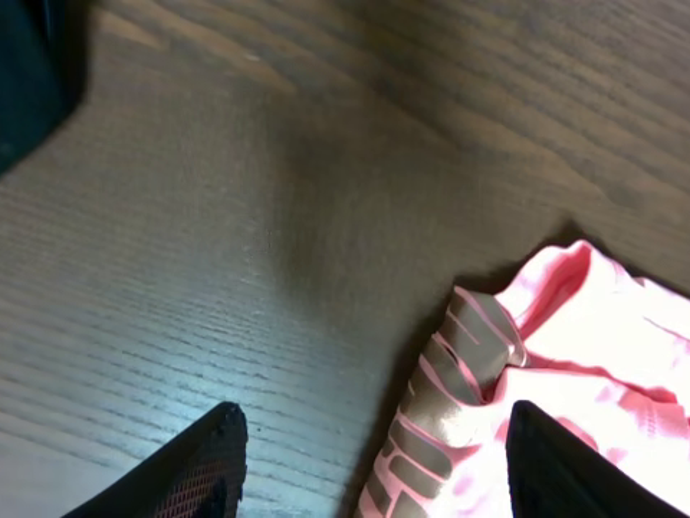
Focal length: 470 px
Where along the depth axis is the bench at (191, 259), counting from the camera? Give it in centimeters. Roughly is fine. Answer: approx. 21cm
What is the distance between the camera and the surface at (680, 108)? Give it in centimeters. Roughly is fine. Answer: approx. 23cm
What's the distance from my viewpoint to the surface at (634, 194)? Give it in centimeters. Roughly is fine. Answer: approx. 23cm
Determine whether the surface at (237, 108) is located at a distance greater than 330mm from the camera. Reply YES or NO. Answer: NO
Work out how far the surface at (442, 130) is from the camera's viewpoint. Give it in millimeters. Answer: approx. 218mm
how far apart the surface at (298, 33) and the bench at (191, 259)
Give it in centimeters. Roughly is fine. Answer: approx. 11cm
